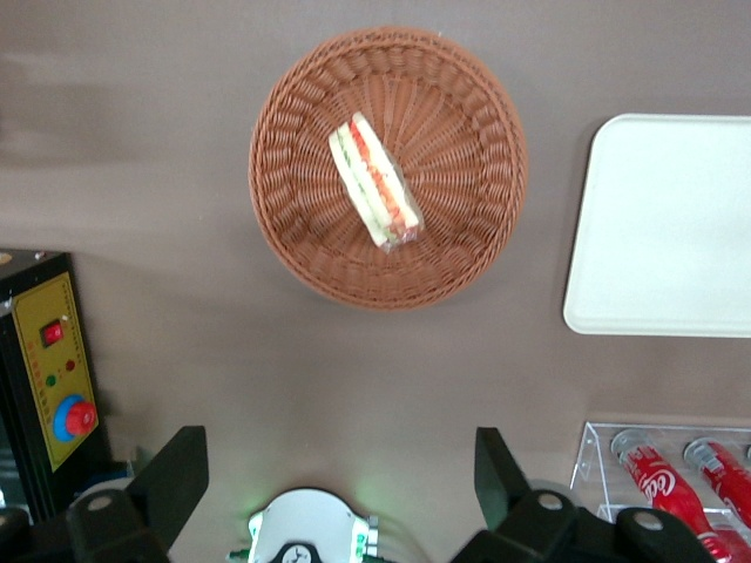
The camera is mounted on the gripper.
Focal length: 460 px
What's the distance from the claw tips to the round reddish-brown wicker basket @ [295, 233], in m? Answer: Looks like 0.391 m.
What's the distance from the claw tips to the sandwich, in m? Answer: Looks like 0.321 m.
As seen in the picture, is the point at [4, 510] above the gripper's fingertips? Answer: No.
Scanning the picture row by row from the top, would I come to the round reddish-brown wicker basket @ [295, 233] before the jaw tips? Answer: Yes.
